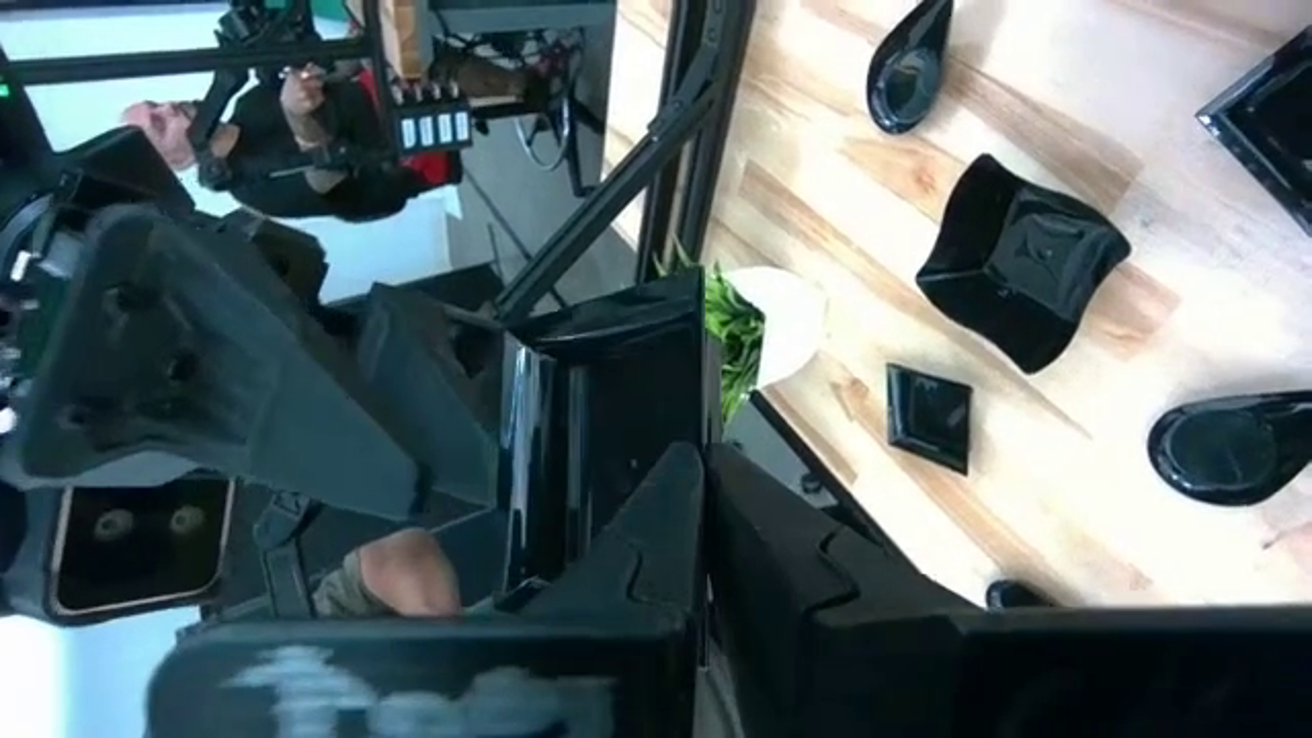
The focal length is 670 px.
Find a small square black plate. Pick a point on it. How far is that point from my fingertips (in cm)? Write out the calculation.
Where the fingertips would meet: at (717, 476), depth ≈ 10.9 cm
Small square black plate: at (927, 398), depth ≈ 42.7 cm
Forward = object depth − fingertip depth = 42.7 − 10.9 = 31.8 cm
Right of the fingertips ≈ 16.6 cm
Down from the fingertips ≈ 0.4 cm
Straight-line distance = √(forward² + right² + down²) = √(31.8² + 16.6² + 0.4²) = 35.9 cm
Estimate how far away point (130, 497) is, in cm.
18.0
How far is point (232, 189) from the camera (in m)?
1.620
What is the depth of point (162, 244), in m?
0.131
